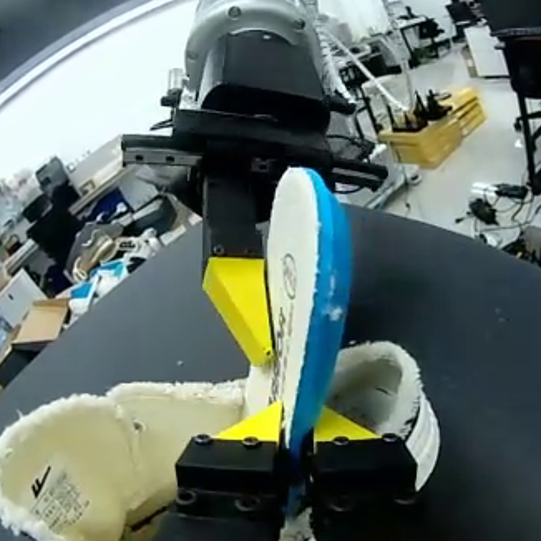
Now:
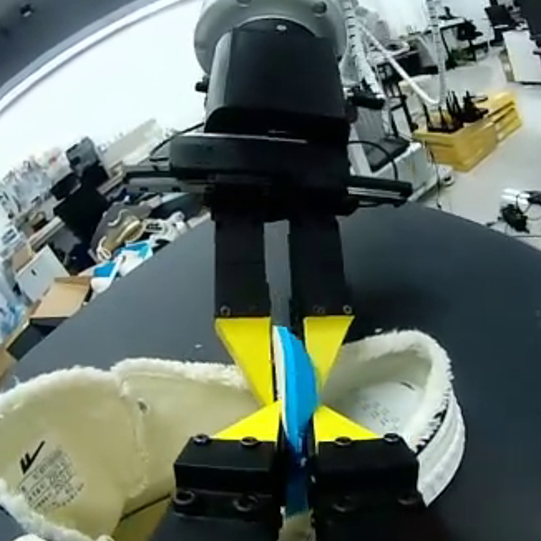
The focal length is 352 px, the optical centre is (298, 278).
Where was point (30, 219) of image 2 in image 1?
[4, 243]
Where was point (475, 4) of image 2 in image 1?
[436, 1]
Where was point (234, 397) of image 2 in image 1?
[223, 412]
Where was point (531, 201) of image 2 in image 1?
[500, 194]
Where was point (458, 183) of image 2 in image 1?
[426, 181]
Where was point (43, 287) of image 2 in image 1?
[22, 312]
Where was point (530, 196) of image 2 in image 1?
[498, 189]
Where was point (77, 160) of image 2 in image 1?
[47, 180]
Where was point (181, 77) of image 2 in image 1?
[146, 92]
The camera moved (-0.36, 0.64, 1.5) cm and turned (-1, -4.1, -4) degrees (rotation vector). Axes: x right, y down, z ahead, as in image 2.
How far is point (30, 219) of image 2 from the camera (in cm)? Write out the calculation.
Same point in image 1: (4, 243)
Lens distortion: too large to triangulate
Depth: about 356.7 cm
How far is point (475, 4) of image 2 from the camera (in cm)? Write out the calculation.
Same point in image 1: (436, 1)
Lens distortion: too large to triangulate
Depth: about 414.5 cm
